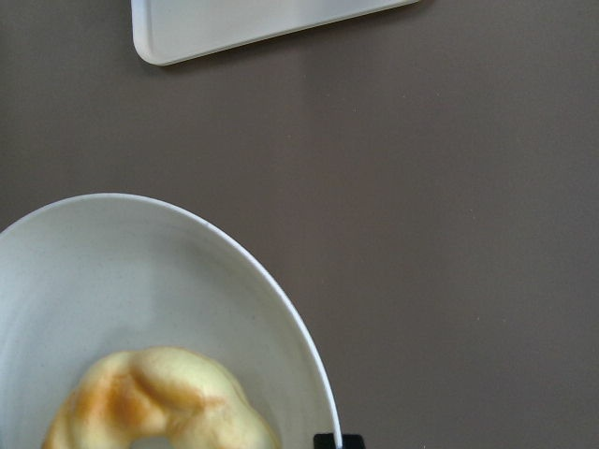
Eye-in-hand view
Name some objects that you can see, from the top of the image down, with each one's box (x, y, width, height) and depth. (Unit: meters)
white tray: [131, 0, 287, 65], 0.426 m
bread ring: [42, 347, 237, 102], 0.161 m

